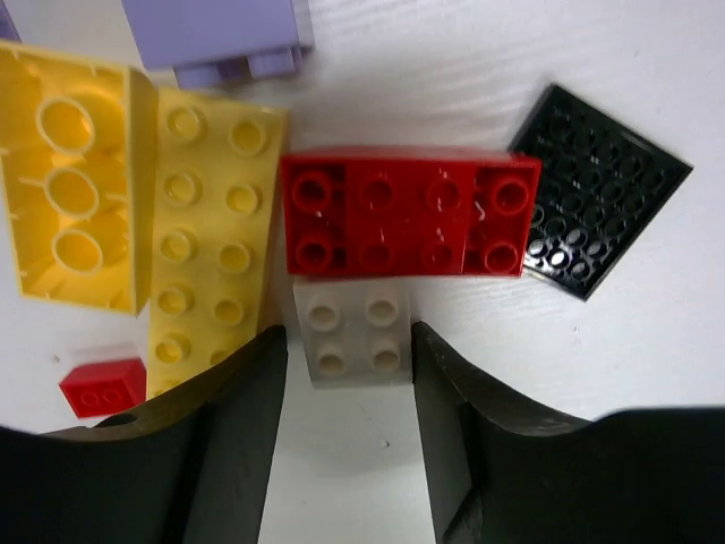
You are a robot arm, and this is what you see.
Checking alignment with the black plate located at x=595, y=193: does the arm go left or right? right
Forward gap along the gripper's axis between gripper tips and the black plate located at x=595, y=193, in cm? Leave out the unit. 2.0
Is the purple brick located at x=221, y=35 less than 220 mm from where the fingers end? yes
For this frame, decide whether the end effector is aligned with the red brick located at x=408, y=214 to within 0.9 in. no
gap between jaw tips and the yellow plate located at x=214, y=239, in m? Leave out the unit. 0.054
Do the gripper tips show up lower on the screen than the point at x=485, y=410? no
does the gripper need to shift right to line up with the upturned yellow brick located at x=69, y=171 no
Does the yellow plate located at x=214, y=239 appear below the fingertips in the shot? no
